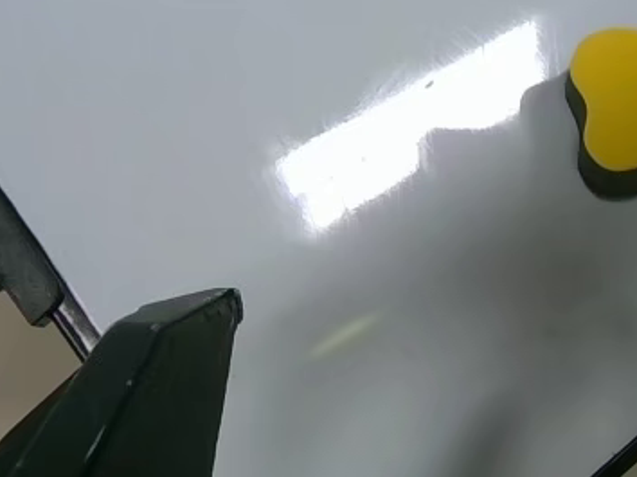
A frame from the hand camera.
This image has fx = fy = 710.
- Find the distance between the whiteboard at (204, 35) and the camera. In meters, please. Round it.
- Somewhere near 0.14 meters.
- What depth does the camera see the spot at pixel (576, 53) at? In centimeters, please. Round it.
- The camera is 15 centimeters from the spot at pixel (576, 53).
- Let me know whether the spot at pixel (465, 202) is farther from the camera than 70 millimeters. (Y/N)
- Y
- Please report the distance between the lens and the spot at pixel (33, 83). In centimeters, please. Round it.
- 14 centimeters.
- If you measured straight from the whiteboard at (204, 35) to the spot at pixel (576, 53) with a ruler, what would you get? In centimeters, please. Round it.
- I get 8 centimeters.
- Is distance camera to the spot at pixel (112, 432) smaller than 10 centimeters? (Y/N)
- Y
